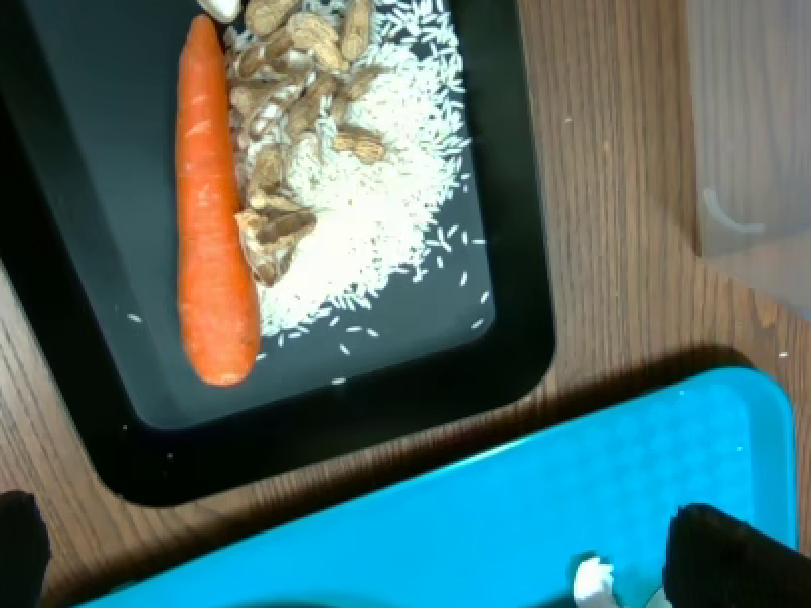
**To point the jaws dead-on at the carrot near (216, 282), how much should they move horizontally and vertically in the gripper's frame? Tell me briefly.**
The gripper should go 5.2 centimeters left and 2.9 centimeters down.

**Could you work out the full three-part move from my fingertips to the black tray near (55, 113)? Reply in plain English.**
11.0 centimeters left, 2.8 centimeters up and 17.0 centimeters forward from the fingertips.

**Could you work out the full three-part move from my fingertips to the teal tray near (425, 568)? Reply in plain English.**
3.5 centimeters right, 20.8 centimeters down and 17.6 centimeters forward from the fingertips.

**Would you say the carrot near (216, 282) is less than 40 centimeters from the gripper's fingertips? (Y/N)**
Y

